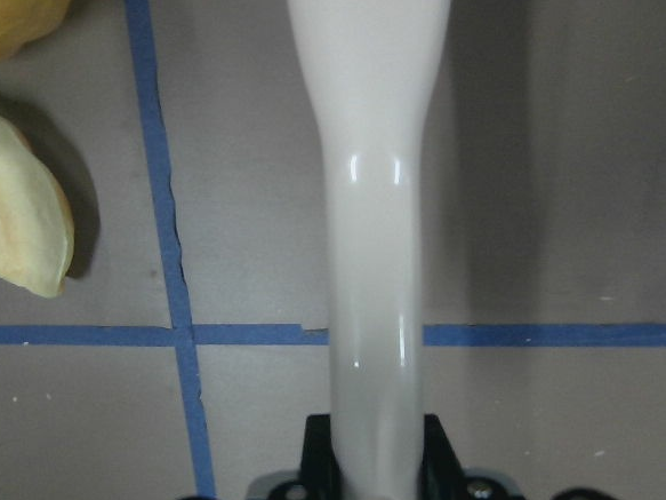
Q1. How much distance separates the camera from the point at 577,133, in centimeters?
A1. 19.3 cm

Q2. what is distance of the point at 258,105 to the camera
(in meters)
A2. 0.207 m

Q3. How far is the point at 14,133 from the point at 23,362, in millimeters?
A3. 114 mm

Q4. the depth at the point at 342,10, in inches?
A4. 4.6 in

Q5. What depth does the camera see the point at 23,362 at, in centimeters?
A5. 25.5 cm

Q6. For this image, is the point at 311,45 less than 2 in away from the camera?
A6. no

